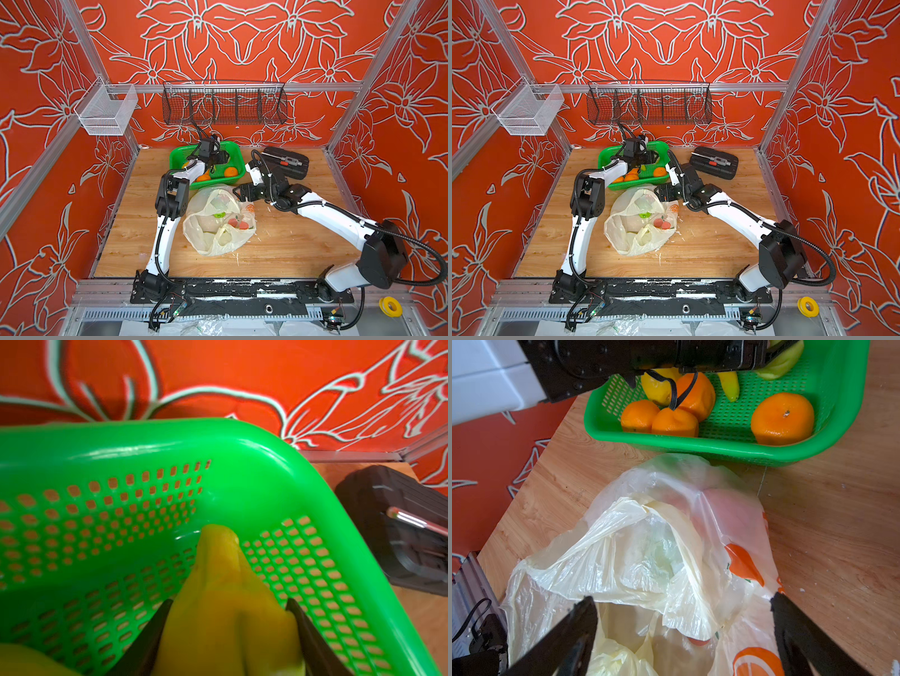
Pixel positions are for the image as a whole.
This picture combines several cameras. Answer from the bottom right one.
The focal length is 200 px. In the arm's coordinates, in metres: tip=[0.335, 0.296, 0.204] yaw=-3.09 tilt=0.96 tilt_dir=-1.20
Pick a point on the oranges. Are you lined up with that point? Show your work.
Oranges: pixel (782, 418)
Where the gripper would land if lowered vertically: (729, 596)
Offset right in the image ~ 0.077 m
Offset up in the image ~ 0.178 m
Image right, in the arm's axes = (cos(yaw), sin(yaw)) = (cos(-3.09), sin(-3.09)) = (-0.999, -0.052)
Image up, in the arm's axes = (-sin(yaw), cos(yaw)) = (0.052, -0.999)
Move = offset right * image right + offset up * image up = 0.077 * (-0.999, -0.052) + 0.178 * (0.052, -0.999) = (-0.068, -0.182) m
Target = tip + move = (0.335, 0.296) + (-0.068, -0.182) = (0.267, 0.114) m
Distance to move = sqrt((-0.068)**2 + (-0.182)**2) = 0.194 m
Lined up (within 0.02 m)? 0.194 >= 0.02, so no
